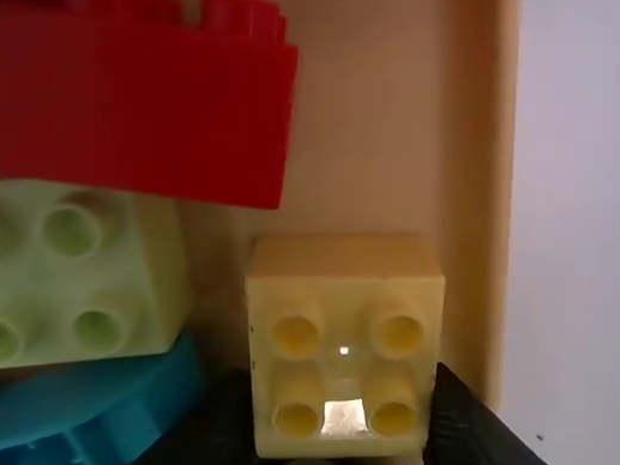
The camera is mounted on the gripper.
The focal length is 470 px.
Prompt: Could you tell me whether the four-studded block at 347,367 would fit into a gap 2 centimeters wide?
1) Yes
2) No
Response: 2

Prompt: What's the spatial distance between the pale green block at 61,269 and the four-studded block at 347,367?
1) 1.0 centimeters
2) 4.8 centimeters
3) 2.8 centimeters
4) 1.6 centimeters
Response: 2

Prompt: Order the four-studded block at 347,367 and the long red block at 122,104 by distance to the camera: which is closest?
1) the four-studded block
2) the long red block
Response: 2

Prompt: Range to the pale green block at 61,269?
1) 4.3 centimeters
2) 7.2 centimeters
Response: 2

